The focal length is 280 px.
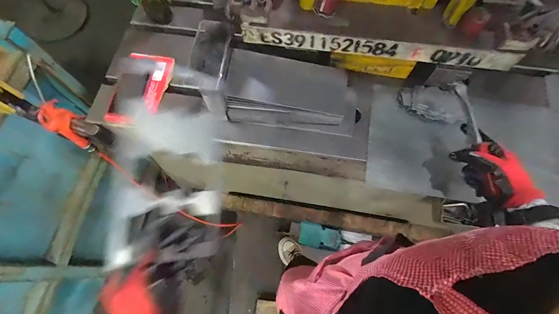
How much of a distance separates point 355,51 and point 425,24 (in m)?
0.166

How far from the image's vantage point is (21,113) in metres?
0.640

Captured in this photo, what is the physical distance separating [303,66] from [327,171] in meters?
0.263

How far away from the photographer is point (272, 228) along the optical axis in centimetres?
138.0

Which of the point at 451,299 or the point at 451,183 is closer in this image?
the point at 451,299

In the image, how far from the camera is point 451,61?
1.967ft

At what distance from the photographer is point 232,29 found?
61.6 cm

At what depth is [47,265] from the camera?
0.913 m

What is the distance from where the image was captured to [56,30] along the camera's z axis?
6.335 feet

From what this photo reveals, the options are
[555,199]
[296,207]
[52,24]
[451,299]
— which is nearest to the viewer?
[451,299]

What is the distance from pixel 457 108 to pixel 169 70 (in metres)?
0.689

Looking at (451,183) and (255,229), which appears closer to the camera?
(451,183)

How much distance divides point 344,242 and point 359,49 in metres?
0.972

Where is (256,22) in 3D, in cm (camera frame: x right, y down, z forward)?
(-4.9, -28.3, 58.7)

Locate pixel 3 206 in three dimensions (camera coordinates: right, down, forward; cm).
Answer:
(-79.7, 14.4, 81.0)

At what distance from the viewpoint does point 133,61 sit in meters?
0.725

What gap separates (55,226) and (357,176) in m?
1.047

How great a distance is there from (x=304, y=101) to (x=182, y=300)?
1.254 m

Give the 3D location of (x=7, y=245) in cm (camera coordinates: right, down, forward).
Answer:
(-80.1, 26.0, 82.4)

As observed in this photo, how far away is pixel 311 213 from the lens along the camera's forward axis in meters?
1.329

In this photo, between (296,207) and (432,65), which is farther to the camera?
(296,207)

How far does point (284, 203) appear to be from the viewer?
4.371 feet

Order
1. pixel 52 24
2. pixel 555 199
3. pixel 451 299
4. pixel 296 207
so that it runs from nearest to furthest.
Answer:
pixel 451 299
pixel 555 199
pixel 296 207
pixel 52 24
